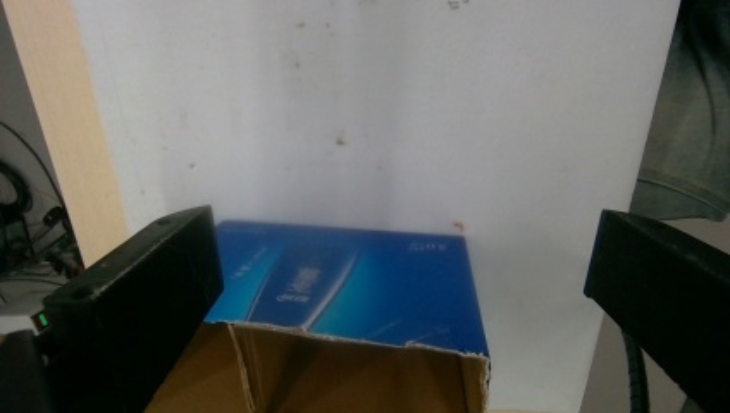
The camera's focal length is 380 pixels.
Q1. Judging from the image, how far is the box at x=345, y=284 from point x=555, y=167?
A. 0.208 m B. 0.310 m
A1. A

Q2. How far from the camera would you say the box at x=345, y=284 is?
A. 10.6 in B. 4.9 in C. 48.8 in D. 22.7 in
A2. A

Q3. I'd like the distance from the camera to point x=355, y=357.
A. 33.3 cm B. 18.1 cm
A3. A

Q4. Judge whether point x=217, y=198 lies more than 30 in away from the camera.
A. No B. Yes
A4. A

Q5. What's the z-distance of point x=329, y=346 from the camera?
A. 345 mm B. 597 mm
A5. A

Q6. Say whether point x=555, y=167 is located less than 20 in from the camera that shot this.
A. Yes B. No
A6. A

